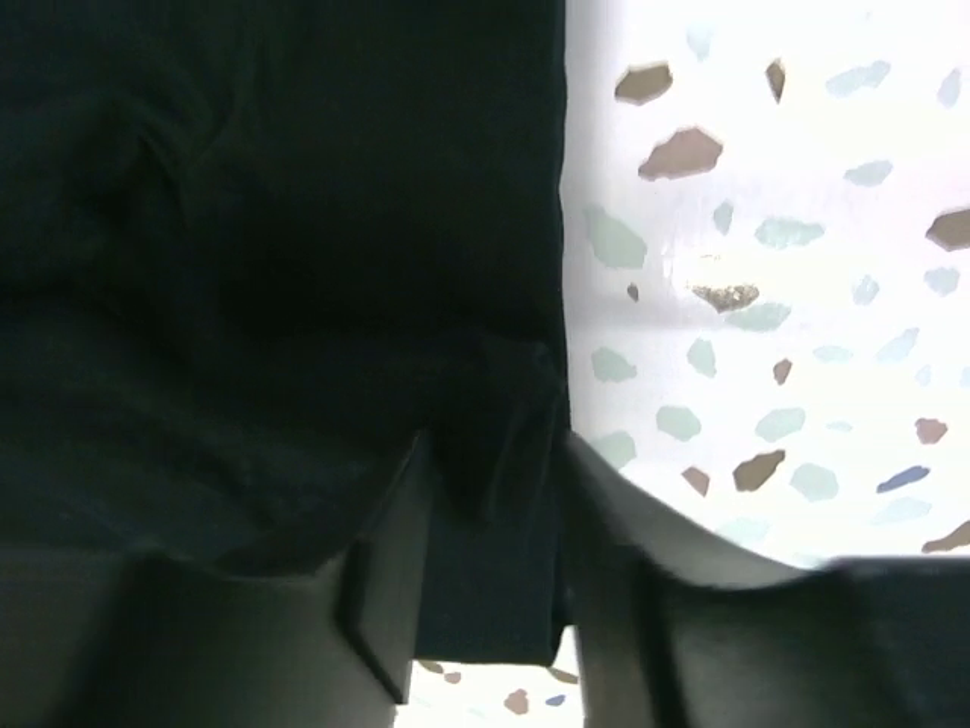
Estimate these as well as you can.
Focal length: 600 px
the black cloth at (281, 223) depth (from camera) (centimeters) ... 16.3
side shift to align with the black cloth at (281, 223) (centimeters) ... 5.8 left
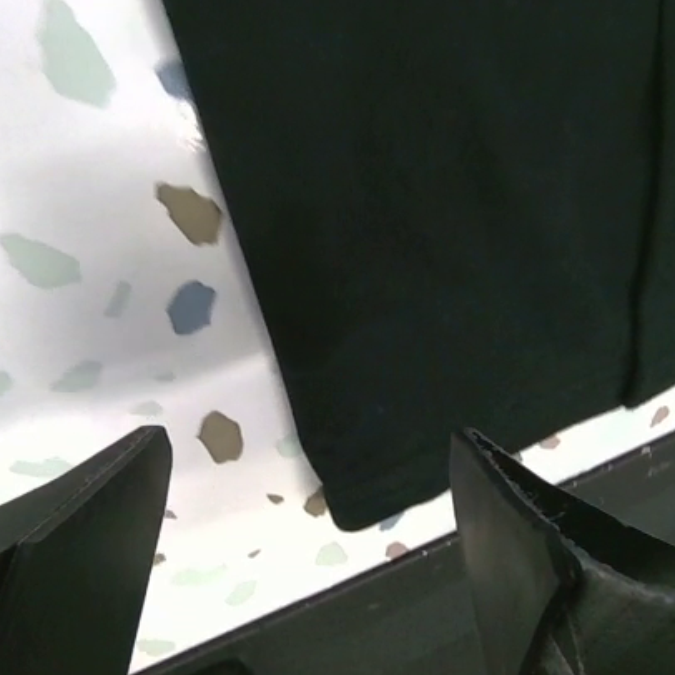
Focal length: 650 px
the black cloth at (477, 133) depth (from camera) (centimeters) ... 16.9
side shift to align with the black cloth at (477, 133) (centimeters) ... 4.4 right
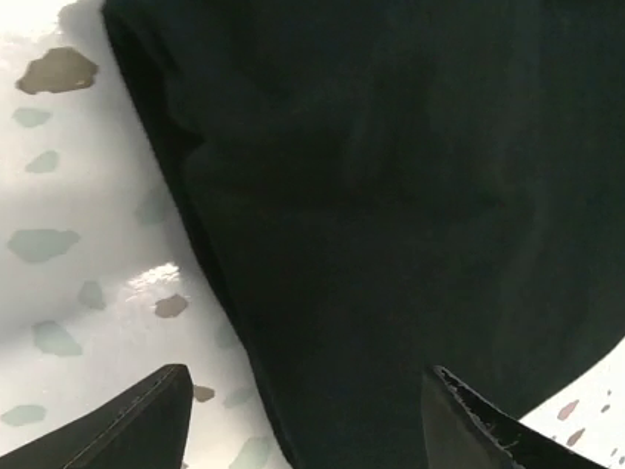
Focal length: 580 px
the black cloth at (449, 144) depth (from camera) (centimeters) ... 19.1
side shift to align with the black cloth at (449, 144) (centimeters) ... 4.6 right
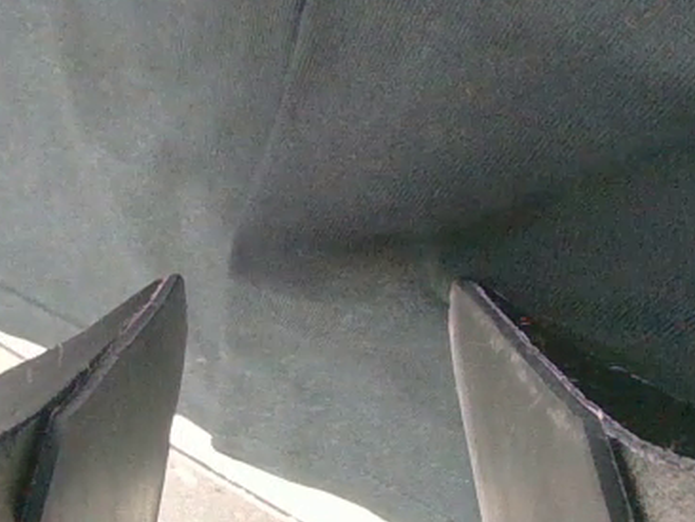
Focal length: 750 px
the black cloth at (323, 29) depth (from camera) (centimeters) ... 11.7
